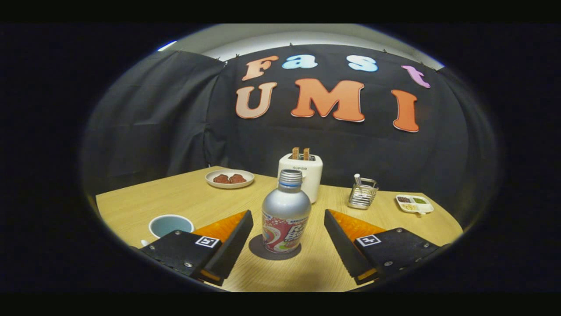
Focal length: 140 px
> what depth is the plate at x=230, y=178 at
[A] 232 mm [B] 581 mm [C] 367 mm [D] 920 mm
B
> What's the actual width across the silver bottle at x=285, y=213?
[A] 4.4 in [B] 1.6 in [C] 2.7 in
C
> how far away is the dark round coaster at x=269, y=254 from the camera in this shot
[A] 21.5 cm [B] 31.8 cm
A
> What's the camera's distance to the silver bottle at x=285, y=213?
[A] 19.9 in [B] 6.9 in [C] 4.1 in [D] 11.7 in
B
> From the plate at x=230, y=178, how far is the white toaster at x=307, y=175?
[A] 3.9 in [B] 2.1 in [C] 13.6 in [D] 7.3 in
C
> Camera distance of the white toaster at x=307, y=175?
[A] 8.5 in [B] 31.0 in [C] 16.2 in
C
